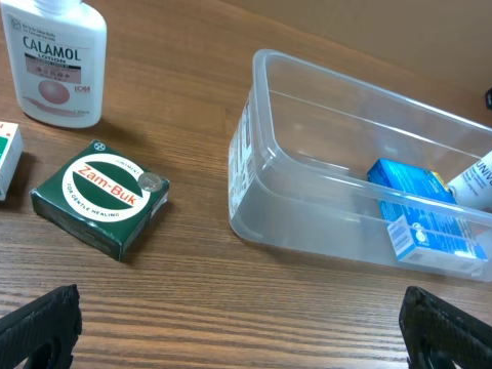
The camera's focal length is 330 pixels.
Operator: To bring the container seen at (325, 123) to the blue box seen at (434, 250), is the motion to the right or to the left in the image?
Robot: right
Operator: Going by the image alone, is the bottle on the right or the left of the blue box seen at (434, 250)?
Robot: left
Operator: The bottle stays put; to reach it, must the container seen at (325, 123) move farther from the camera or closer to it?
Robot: closer
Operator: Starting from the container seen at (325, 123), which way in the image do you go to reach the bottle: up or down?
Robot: up
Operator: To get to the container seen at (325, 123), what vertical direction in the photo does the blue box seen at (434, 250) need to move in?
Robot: up
